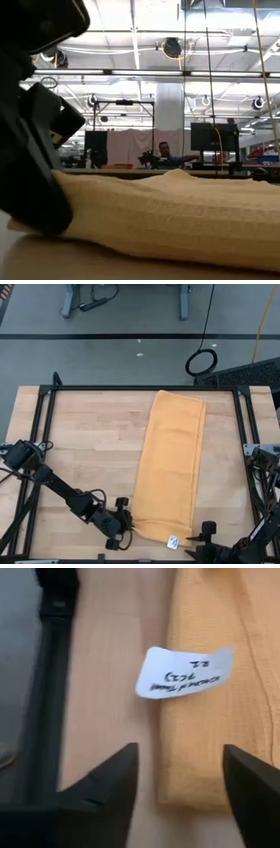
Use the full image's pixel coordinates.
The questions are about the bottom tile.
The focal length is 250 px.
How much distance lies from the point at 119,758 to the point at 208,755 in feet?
0.187

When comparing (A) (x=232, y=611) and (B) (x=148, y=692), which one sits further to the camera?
(A) (x=232, y=611)

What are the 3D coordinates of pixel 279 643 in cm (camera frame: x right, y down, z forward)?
(10.5, -4.9, 18.1)

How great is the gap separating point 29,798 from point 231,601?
7.61 inches

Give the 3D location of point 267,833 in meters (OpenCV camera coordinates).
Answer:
(0.036, 0.035, 0.067)

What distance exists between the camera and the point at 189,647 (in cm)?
16.2

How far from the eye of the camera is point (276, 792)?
6.3 centimetres

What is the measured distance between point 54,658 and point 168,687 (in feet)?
0.249

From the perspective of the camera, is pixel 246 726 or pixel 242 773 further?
pixel 246 726

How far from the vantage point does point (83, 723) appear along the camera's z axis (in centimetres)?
14.1

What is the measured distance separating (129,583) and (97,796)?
0.626 ft

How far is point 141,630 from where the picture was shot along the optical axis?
0.182 metres

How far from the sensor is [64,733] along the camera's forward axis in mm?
137

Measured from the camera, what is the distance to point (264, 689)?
14.7 cm

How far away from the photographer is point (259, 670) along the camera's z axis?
0.516 ft

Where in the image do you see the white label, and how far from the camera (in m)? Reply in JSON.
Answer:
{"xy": [183, 672], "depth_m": 0.139}

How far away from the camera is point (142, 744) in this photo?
139mm

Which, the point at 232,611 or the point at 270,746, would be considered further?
the point at 232,611
